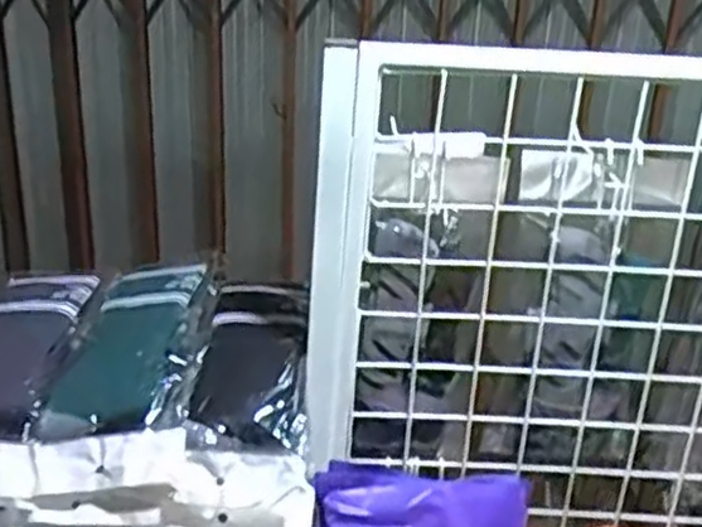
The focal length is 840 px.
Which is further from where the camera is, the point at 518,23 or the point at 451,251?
the point at 518,23

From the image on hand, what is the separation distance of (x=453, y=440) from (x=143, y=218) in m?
1.210

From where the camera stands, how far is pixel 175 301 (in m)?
0.766

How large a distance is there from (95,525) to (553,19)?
1.369m

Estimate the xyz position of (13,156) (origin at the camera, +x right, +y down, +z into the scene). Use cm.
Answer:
(-71.4, -22.5, 174.5)

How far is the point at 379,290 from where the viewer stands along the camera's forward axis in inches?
28.34

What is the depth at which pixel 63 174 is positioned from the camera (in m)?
1.809

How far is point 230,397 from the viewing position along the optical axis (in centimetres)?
68.6

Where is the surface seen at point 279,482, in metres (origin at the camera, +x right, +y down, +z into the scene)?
(-0.055, 0.166, 0.636)

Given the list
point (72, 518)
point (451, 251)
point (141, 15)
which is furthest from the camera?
point (141, 15)

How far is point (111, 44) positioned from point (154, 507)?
1.218 metres

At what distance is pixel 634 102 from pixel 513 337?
23.8 centimetres

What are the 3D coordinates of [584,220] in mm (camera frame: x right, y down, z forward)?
(194, -36, 710)

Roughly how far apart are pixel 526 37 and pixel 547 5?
70mm

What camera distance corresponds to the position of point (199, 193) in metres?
1.862

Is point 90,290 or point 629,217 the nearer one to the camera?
point 629,217

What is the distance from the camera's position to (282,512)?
0.661 meters

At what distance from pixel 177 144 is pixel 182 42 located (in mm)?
220

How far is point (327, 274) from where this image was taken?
69.5 centimetres

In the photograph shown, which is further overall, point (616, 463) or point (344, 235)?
point (616, 463)

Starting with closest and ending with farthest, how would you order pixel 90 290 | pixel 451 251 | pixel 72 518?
1. pixel 72 518
2. pixel 451 251
3. pixel 90 290

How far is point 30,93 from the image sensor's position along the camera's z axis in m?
1.644

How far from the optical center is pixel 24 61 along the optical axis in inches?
65.03
